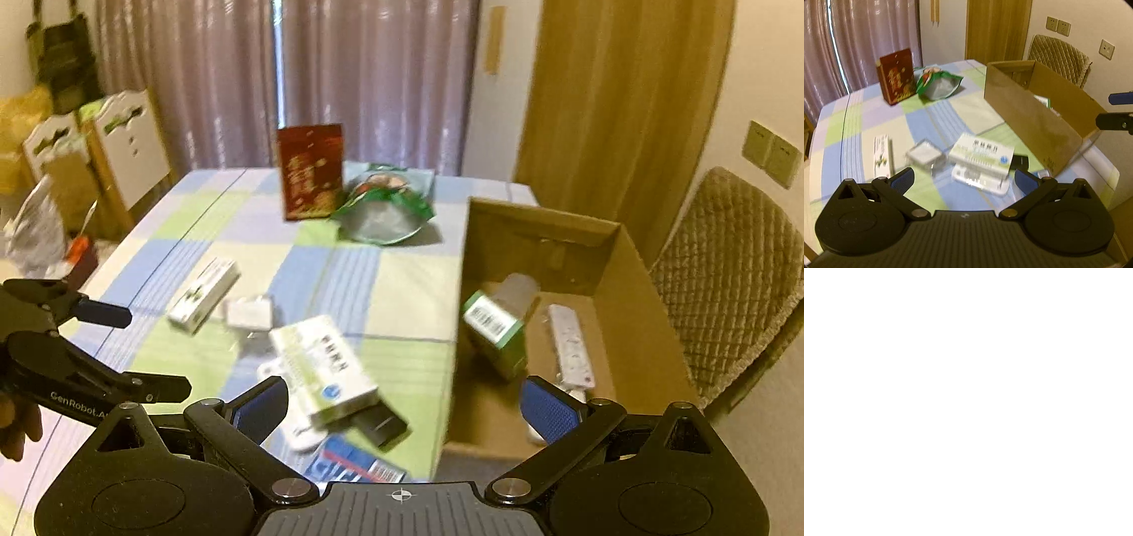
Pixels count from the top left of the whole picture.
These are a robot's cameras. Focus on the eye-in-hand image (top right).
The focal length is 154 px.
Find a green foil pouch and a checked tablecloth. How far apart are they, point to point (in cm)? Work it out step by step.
Green foil pouch: at (938, 84), depth ~ 44.1 cm
Checked tablecloth: at (935, 117), depth ~ 40.9 cm
Offset across the image ~ 10.4 cm
Depth offset = 44.1 - 40.9 = 3.2 cm
Distance = sqrt(offset across the image**2 + depth offset**2) = sqrt(10.4**2 + 3.2**2) = 10.9 cm
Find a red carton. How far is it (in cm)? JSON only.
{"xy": [896, 76], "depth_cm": 39.1}
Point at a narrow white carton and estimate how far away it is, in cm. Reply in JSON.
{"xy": [880, 155], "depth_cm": 28.5}
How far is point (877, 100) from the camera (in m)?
0.459
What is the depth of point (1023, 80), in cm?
49.3
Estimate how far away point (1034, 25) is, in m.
0.740
